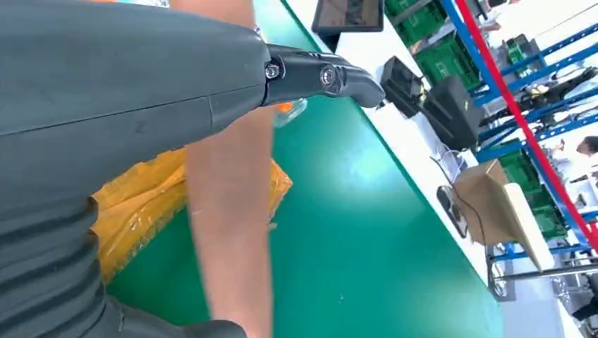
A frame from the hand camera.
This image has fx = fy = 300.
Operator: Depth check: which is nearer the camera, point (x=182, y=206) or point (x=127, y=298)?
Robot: point (x=127, y=298)
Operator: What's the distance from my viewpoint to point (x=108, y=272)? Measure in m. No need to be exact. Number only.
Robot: 0.27
